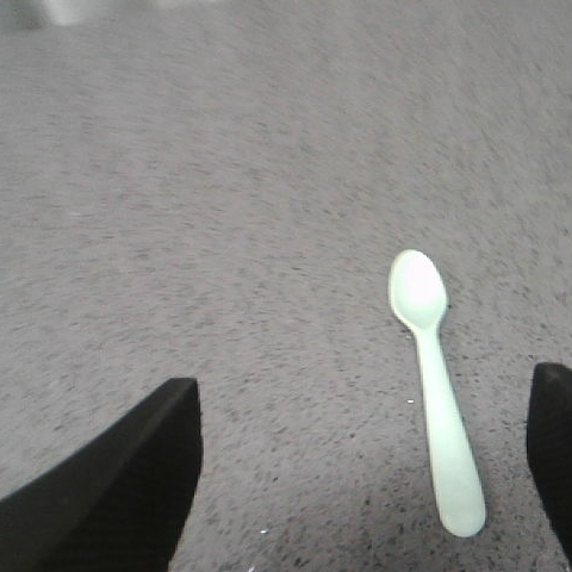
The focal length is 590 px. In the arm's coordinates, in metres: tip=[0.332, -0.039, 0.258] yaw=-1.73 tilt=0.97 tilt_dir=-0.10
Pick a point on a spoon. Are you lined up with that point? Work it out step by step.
Spoon: at (416, 286)
Going straight down, the gripper lands at: (388, 550)
Gap right in the picture ≈ 0.022 m
Gap up in the picture ≈ 0.142 m
Picture right, in the arm's axes = (cos(yaw), sin(yaw)) = (cos(-1.73), sin(-1.73)) = (-0.159, -0.987)
Picture up, in the arm's axes = (-sin(yaw), cos(yaw)) = (0.987, -0.159)
Move = gap right · picture right + gap up · picture up = 0.022 · (-0.159, -0.987) + 0.142 · (0.987, -0.159) = (0.137, -0.044) m
New position = tip + move = (0.332, -0.039) + (0.137, -0.044) = (0.469, -0.083) m
Distance to move = √(0.137² + (-0.044)²) = 0.144 m
Lined up (within 0.02 m)? 0.144 ≥ 0.02, so no
